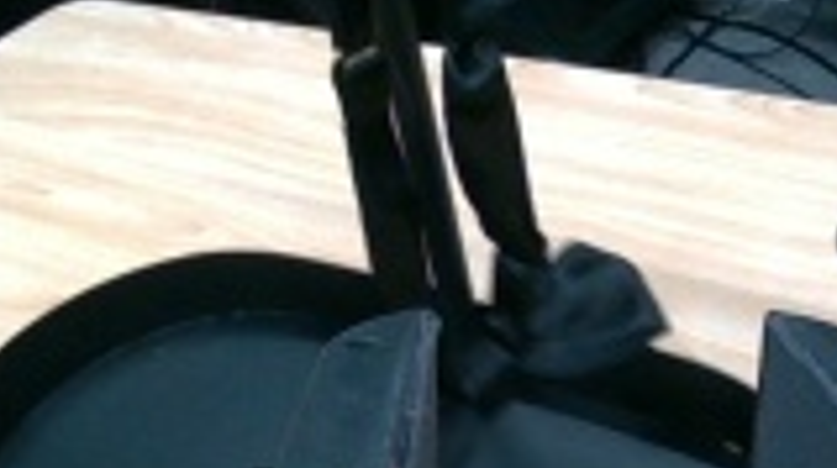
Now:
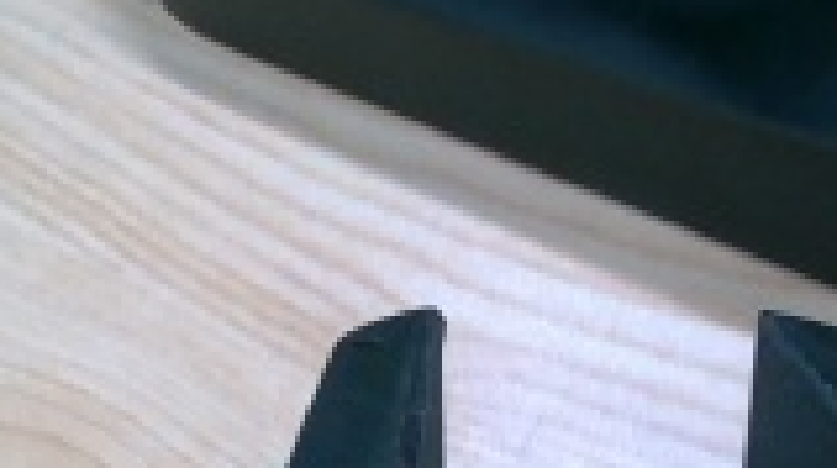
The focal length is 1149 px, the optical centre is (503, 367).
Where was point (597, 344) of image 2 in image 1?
out of view
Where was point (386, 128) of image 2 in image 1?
out of view
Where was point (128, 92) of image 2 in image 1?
out of view
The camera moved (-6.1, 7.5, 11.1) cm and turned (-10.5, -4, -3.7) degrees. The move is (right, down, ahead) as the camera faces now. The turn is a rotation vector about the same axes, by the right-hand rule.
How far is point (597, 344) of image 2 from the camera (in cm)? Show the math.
Same point in image 1: out of view, so can't triangulate
Depth ~ 18.2 cm
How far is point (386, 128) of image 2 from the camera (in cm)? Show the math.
Same point in image 1: out of view, so can't triangulate
Depth ~ 22.2 cm
